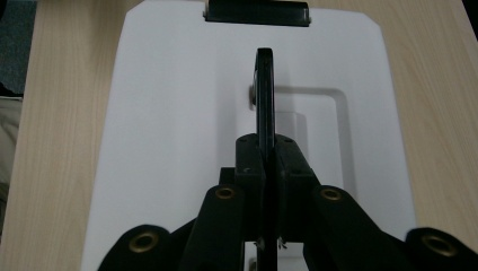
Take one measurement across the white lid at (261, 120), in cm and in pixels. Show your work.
Physical size ≈ 16.9 cm
Opposite edges: (102, 137), (395, 106)
Size in the image = √((395 - 102)² + (137 - 106)²) = 295 px
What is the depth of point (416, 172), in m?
0.296
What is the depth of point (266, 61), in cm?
10.4
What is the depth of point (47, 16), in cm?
31.8
